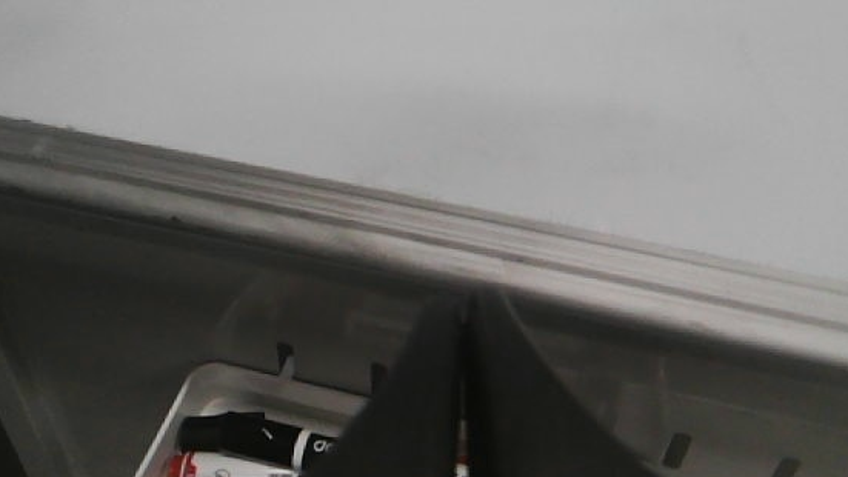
[request] which way to nudge the arm for the marker near <193, 471>, left or right
[reply] Left, judging by the image.
[request] Tell me how much farther the gripper must advance to line up with the marker near <193, 471>. (in centimetres) No need to be exact.
[reply] 13 centimetres more.
